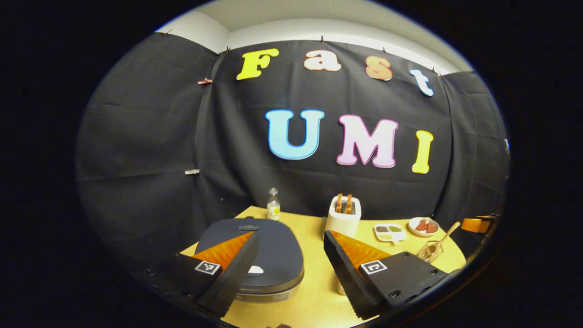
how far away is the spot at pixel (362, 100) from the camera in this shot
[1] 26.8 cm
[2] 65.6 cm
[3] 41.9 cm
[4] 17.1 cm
[2] 65.6 cm
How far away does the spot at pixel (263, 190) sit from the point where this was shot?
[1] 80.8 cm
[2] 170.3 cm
[1] 80.8 cm
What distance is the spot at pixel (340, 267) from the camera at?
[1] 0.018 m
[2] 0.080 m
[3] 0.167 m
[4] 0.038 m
[2] 0.080 m
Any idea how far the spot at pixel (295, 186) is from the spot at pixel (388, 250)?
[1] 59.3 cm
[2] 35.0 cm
[1] 59.3 cm
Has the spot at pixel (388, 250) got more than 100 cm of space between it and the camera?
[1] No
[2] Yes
[1] No
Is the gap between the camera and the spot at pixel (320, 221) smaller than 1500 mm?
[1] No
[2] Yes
[2] Yes
